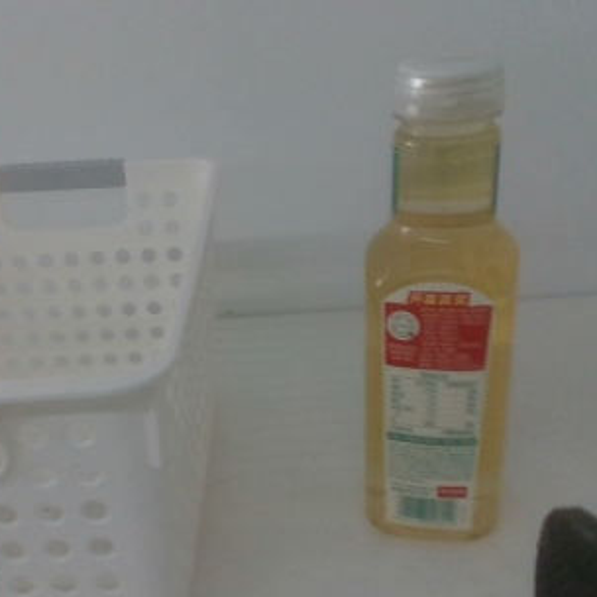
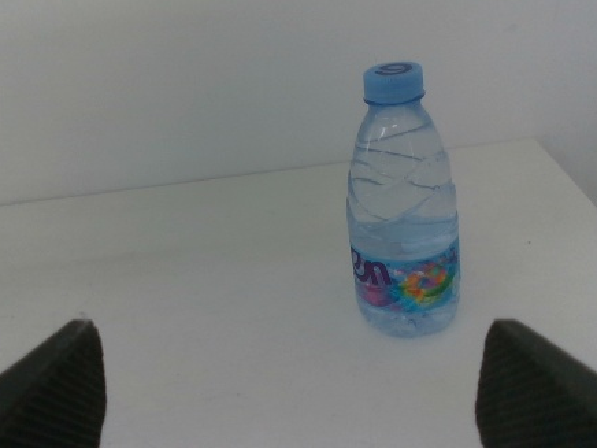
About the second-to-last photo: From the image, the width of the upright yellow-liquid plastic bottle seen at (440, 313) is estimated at 2.2 inches.
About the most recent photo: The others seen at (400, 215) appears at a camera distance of 13.2 inches.
